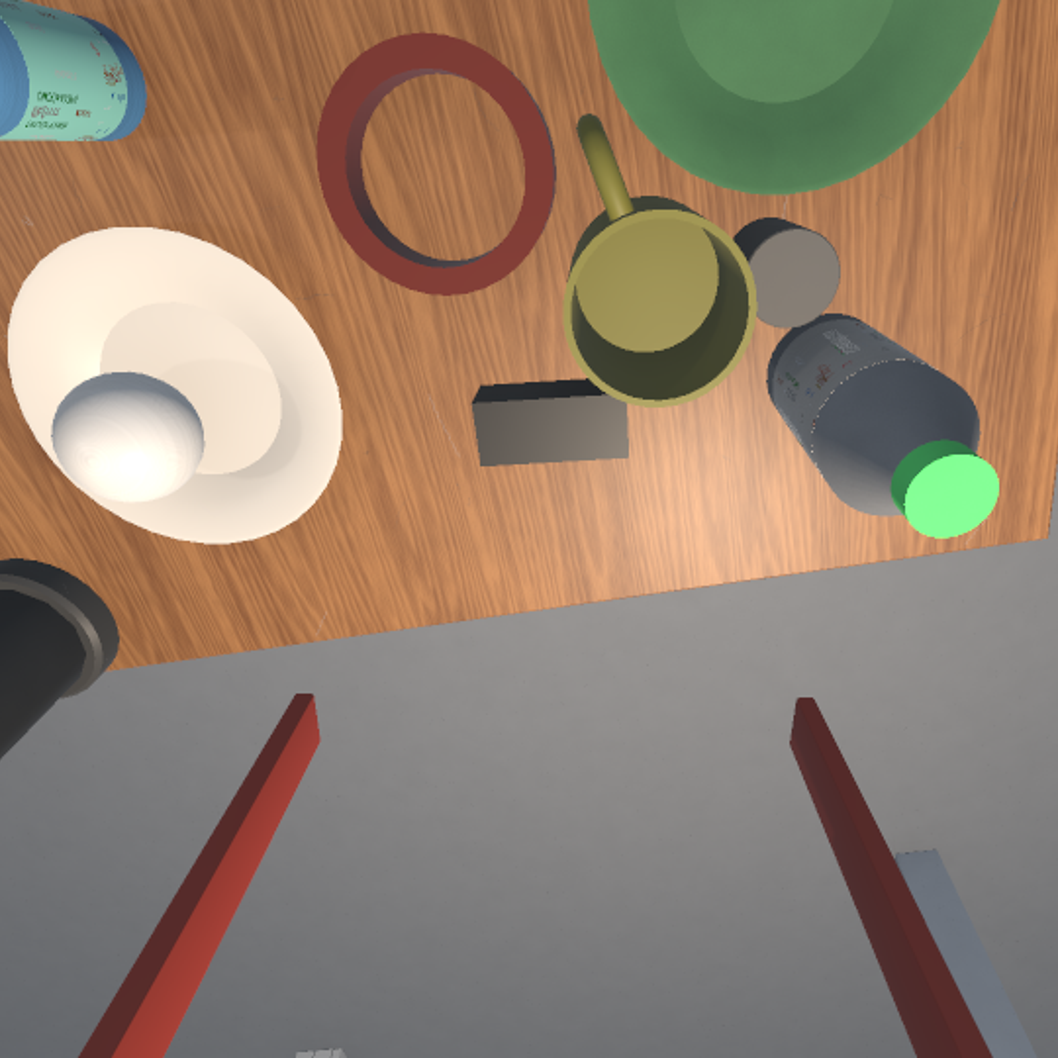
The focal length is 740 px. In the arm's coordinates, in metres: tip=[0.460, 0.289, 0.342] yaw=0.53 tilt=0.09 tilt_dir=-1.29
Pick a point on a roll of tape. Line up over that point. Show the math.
Roll of tape: pixel (347, 163)
Going straight down, the gripper lands at: (583, 340)
Offset right in the image ≈ -0.101 m
Offset up in the image ≈ 0.077 m
Image right, in the arm's axes = (cos(yaw), sin(yaw)) = (cos(0.53), sin(0.53)) = (0.863, 0.506)
Image up, in the arm's axes = (-sin(yaw), cos(yaw)) = (-0.506, 0.863)
Move = offset right * image right + offset up * image up = -0.101 * (0.863, 0.506) + 0.077 * (-0.506, 0.863) = (-0.126, 0.015) m
Target = tip + move = (0.460, 0.289) + (-0.126, 0.015) = (0.334, 0.304) m
Length of the move = sqrt((-0.126)^2 + 0.015^2) = 0.127 m
Lined up to begin with (within 0.02 m)? 0.127 >= 0.02, so no
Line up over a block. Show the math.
Block: pixel (549, 424)
Going straight down, the gripper lands at: (583, 340)
Offset right in the image ≈ -0.015 m
Offset up in the image ≈ -0.034 m
Image right, in the arm's axes = (cos(yaw), sin(yaw)) = (cos(0.53), sin(0.53)) = (0.863, 0.506)
Image up, in the arm's axes = (-sin(yaw), cos(yaw)) = (-0.506, 0.863)
Move = offset right * image right + offset up * image up = -0.015 * (0.863, 0.506) + (-0.034) * (-0.506, 0.863) = (0.004, -0.037) m
Target = tip + move = (0.460, 0.289) + (0.004, -0.037) = (0.464, 0.252) m
Length of the move = sqrt(0.004^2 + (-0.037)^2) = 0.037 m
Lined up to begin with (within 0.02 m)? 0.037 >= 0.02, so no
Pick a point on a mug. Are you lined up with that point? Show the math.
Mug: pixel (653, 292)
Going straight down, the gripper lands at: (583, 340)
Offset right in the image ≈ 0.033 m
Offset up in the image ≈ 0.025 m
Image right, in the arm's axes = (cos(yaw), sin(yaw)) = (cos(0.53), sin(0.53)) = (0.863, 0.506)
Image up, in the arm's axes = (-sin(yaw), cos(yaw)) = (-0.506, 0.863)
Move = offset right * image right + offset up * image up = 0.033 * (0.863, 0.506) + 0.025 * (-0.506, 0.863) = (0.016, 0.038) m
Target = tip + move = (0.460, 0.289) + (0.016, 0.038) = (0.476, 0.327) m
Length of the move = sqrt(0.016^2 + 0.038^2) = 0.041 m
Lined up (within 0.02 m)? 0.041 >= 0.02, so no
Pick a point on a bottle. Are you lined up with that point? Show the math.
Bottle: pixel (882, 426)
Going straight down, the gripper lands at: (583, 340)
Offset right in the image ≈ 0.108 m
Offset up in the image ≈ 0.000 m
Image right, in the arm's axes = (cos(yaw), sin(yaw)) = (cos(0.53), sin(0.53)) = (0.863, 0.506)
Image up, in the arm's axes = (-sin(yaw), cos(yaw)) = (-0.506, 0.863)
Move = offset right * image right + offset up * image up = 0.108 * (0.863, 0.506) + 0.000 * (-0.506, 0.863) = (0.093, 0.055) m
Target = tip + move = (0.460, 0.289) + (0.093, 0.055) = (0.553, 0.344) m
Length of the move = sqrt(0.093^2 + 0.055^2) = 0.108 m
Lined up (within 0.02 m)? 0.108 >= 0.02, so no
